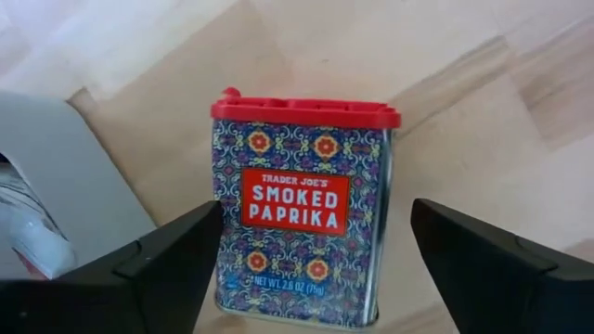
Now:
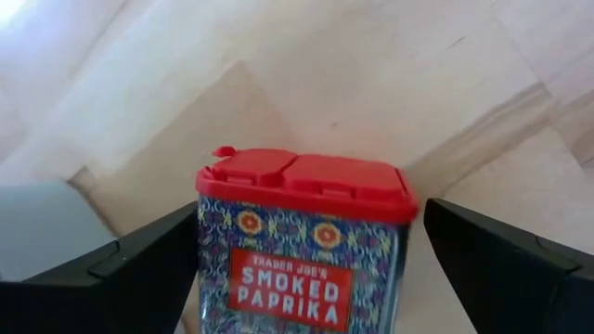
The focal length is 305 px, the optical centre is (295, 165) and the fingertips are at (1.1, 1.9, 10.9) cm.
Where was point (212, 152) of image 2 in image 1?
[222, 90]
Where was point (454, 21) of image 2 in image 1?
out of view
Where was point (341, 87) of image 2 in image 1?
[333, 26]
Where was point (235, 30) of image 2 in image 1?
out of view
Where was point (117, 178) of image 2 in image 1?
[115, 102]
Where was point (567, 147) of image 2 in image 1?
[519, 92]
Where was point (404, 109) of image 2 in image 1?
[386, 50]
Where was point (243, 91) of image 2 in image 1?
[246, 24]
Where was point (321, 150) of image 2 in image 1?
[312, 90]
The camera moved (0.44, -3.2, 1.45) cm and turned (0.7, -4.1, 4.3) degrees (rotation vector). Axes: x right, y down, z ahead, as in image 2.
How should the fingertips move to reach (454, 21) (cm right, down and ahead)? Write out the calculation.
In image 1: out of view, so can't triangulate
Depth by eye ≈ 11.2 cm
Right of the camera = (x - centre x) * depth / focal length = (454 - 295) * 11.2 / 305 = 5.8 cm
Down from the camera = (y - centre y) * depth / focal length = (21 - 165) * 11.2 / 305 = -5.3 cm
Offset = (right, down, depth) - fingertips = (5.8, -5.3, 11.2) - (1.1, 1.9, 10.9) = (4.7, -7.2, 0.3) cm
Between the fingers? no
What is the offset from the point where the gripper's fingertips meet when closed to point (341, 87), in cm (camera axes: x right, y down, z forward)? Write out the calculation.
In image 1: (333, 26)
Lens distortion: small
Without the rotation = (333, 26) rotated by (-0.7, 4.1, -4.3) degrees = (345, 26)
Disparity in y = 26 - 87 = -61 px
Pixels from centre = 26 - 165 = -139 px
Depth = (focal length * move down - pixels from centre * move ahead) / disparity = (305 * (-3.2) - (-139) * 1.45) / (-61) = (-976 - (-201.55)) / (-61) = -774.45 / (-61) = 12.7 cm
Right of the camera = (x - centre x) * depth / focal length = (341 - 295) * 12.7 / 305 = 1.9 cm
Down from the camera = (y - centre y) * depth / focal length = (87 - 165) * 12.7 / 305 = -3.2 cm
Offset = (right, down, depth) - fingertips = (1.9, -3.2, 12.7) - (1.1, 1.9, 10.9) = (0.8, -5.1, 1.8) cm
Between the fingers? no
